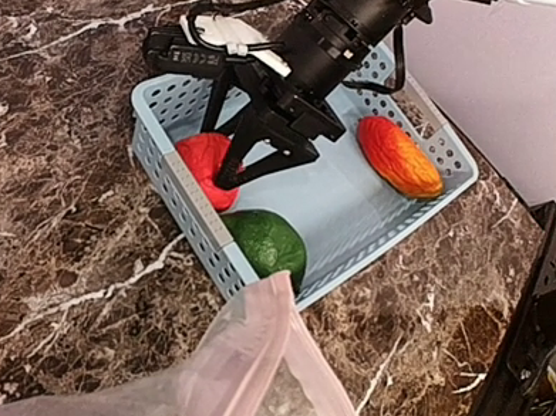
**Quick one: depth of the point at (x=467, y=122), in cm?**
70.4 cm from the camera.

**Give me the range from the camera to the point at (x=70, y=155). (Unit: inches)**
Maybe 15.6 in.

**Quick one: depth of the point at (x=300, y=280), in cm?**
It's about 39.3 cm away.

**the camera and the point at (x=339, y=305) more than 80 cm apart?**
nope

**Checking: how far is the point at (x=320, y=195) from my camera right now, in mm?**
It's roughly 487 mm from the lens.

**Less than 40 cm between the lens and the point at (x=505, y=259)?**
nope

